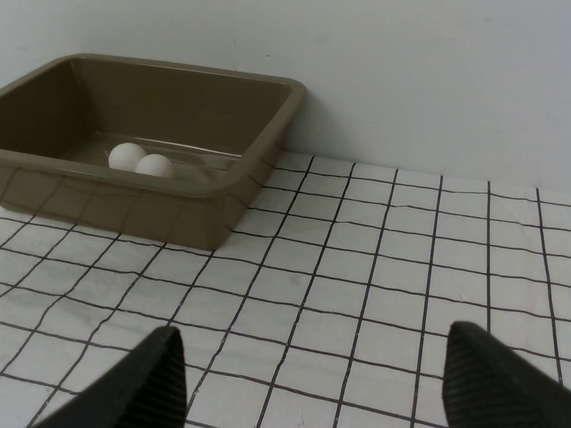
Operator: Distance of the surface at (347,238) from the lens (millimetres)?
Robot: Around 531 mm.
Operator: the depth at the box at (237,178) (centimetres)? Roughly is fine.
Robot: Its depth is about 44 cm.
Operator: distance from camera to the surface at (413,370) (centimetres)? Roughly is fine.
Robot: It's 40 cm away.
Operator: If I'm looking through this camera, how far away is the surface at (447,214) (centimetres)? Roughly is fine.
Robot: Roughly 56 cm from the viewpoint.
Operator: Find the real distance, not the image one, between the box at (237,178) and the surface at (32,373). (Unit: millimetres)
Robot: Approximately 211 mm.
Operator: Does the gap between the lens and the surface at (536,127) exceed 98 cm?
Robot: no
